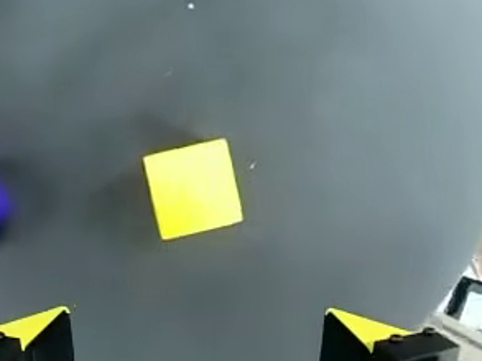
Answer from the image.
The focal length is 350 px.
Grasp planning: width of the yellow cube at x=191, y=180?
3cm
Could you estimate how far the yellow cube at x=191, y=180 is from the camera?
12cm
